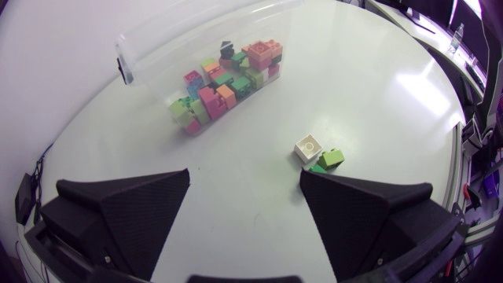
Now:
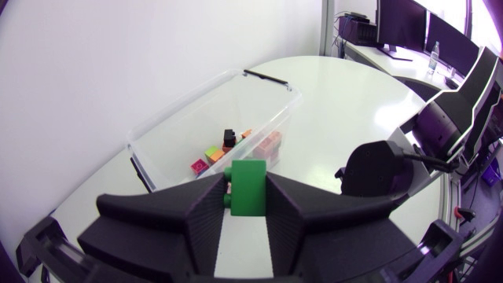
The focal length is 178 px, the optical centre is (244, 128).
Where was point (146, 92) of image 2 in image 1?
[150, 16]
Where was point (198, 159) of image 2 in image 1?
[192, 70]
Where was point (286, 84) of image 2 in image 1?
out of view
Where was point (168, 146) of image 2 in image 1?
[160, 52]
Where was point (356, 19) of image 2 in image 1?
out of view
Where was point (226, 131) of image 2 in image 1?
[224, 43]
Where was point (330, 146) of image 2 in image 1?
[338, 75]
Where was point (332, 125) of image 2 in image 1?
[342, 57]
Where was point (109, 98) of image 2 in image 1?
[112, 23]
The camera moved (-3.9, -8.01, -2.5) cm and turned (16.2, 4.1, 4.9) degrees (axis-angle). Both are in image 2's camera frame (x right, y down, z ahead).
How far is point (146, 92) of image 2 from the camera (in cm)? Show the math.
Same point in image 1: (150, 16)
Lens distortion: too large to triangulate
Depth by eye ~ 50.0 cm
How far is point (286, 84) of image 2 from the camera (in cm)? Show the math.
Same point in image 1: out of view, so can't triangulate
Depth by eye ~ 31.4 cm
